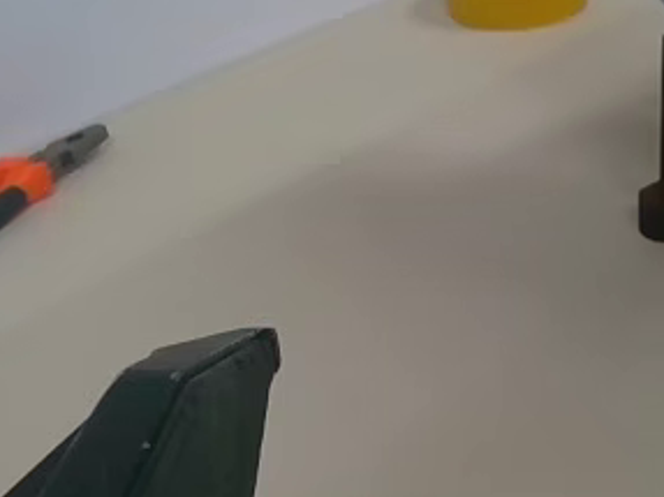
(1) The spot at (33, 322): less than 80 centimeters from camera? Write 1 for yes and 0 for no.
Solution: 1
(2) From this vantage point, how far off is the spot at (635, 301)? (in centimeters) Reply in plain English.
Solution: From the viewpoint of this photo, the spot at (635, 301) is 35.8 centimeters away.
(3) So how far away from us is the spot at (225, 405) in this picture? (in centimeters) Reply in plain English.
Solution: The distance between the lens and the spot at (225, 405) is 8.8 centimeters.
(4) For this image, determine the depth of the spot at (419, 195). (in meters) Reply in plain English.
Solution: The spot at (419, 195) is at a depth of 0.461 meters.
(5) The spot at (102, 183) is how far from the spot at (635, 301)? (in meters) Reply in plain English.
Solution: The 3D distance between the spot at (635, 301) and the spot at (102, 183) comes to 0.314 meters.
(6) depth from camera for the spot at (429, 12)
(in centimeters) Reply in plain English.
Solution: The camera is separated from the spot at (429, 12) by 68.9 centimeters.
